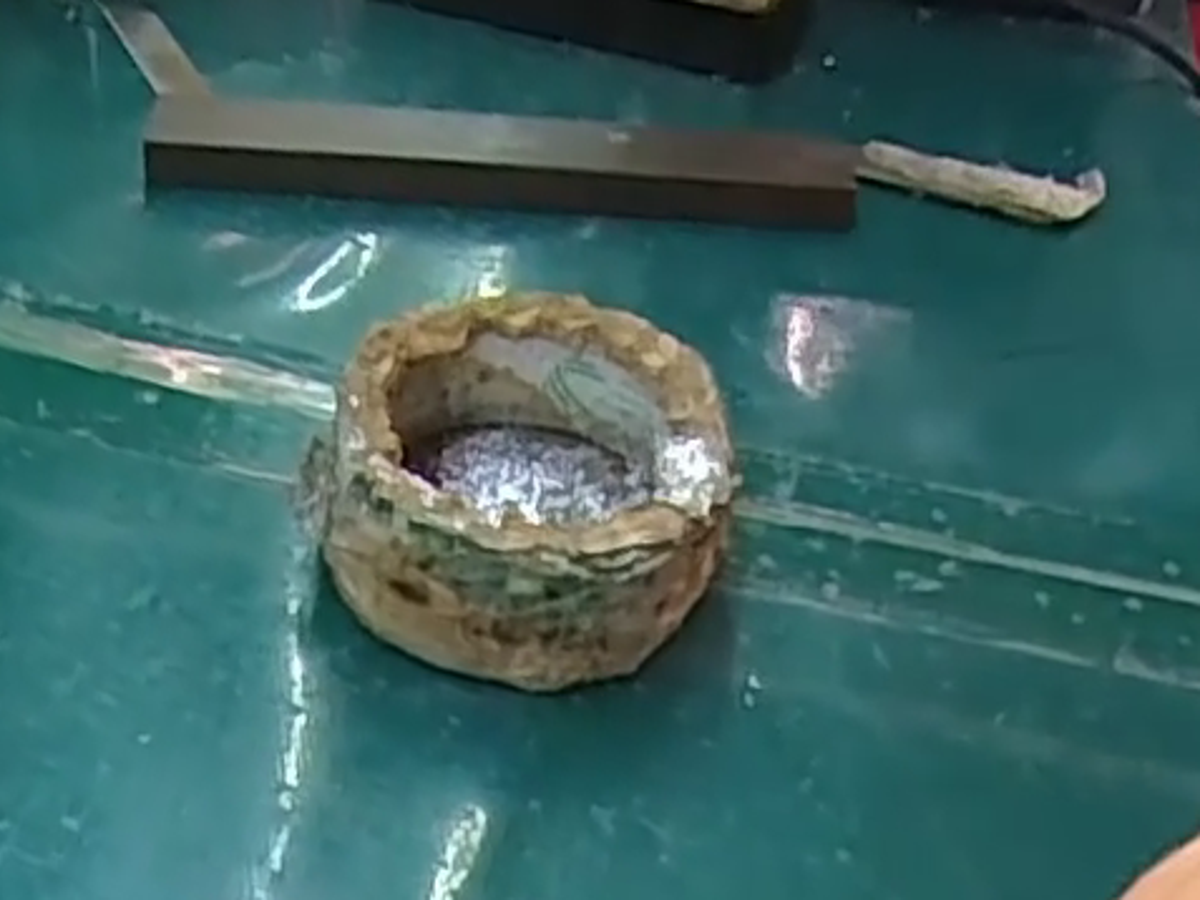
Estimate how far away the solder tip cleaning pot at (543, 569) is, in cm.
32.0
